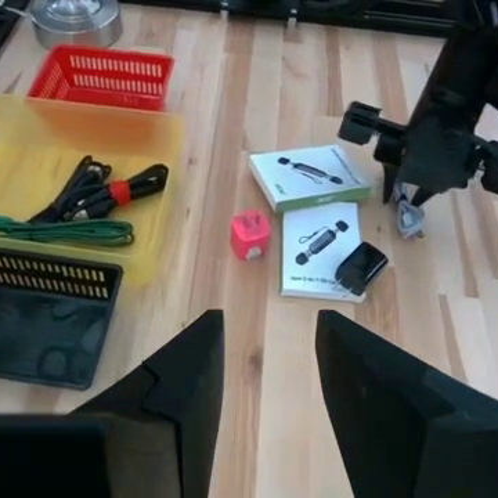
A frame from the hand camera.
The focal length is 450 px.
Query: What's the minimum gripper opening that fits around the pink-red plug cube?
A: 3.8 centimetres
B: 1.9 centimetres
C: 0.9 centimetres
Result: A: 3.8 centimetres
Query: Camera distance of the pink-red plug cube?
A: 30.1 centimetres
B: 44.2 centimetres
C: 20.4 centimetres
D: 13.9 centimetres
Result: B: 44.2 centimetres
